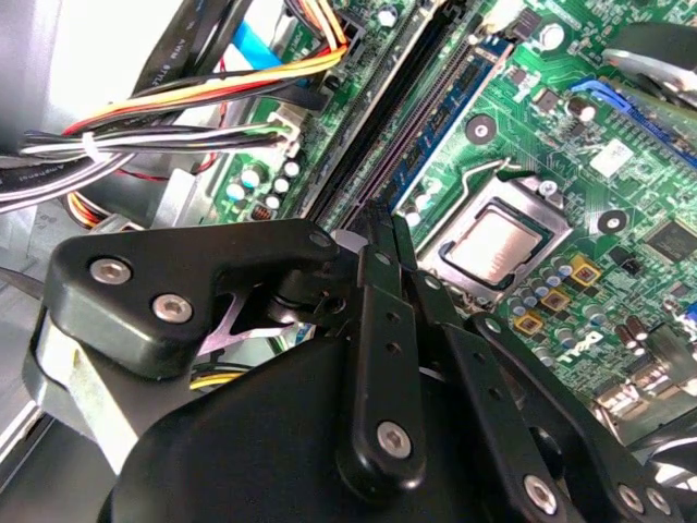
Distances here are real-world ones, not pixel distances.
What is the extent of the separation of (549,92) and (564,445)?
126 millimetres

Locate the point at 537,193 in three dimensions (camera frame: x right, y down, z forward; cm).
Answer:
(8.0, -2.7, 18.1)

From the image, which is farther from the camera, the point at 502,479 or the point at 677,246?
the point at 677,246

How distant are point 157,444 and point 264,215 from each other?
0.141m

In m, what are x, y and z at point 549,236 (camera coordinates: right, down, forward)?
(0.089, -0.009, 0.190)

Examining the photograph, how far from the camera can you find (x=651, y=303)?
0.211 m

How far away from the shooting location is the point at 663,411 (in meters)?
0.219

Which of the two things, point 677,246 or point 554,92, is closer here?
point 554,92

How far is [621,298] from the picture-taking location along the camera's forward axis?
0.689ft

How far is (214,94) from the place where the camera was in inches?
4.78

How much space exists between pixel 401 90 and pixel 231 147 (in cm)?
6.7

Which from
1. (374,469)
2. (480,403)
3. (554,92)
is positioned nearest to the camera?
(374,469)

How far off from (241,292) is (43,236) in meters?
0.117

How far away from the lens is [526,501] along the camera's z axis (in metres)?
0.064

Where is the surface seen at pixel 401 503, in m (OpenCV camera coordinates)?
(0.008, 0.037, 0.064)

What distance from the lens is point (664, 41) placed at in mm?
105

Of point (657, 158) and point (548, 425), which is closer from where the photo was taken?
point (548, 425)

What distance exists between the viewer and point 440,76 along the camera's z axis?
6.23 inches

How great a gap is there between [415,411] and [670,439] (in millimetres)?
178

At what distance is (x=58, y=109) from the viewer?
0.196 m

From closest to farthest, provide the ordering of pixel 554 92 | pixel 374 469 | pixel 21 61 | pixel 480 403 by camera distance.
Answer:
pixel 374 469
pixel 480 403
pixel 554 92
pixel 21 61

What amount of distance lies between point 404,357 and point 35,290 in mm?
135

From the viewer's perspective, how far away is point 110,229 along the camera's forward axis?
18.2cm
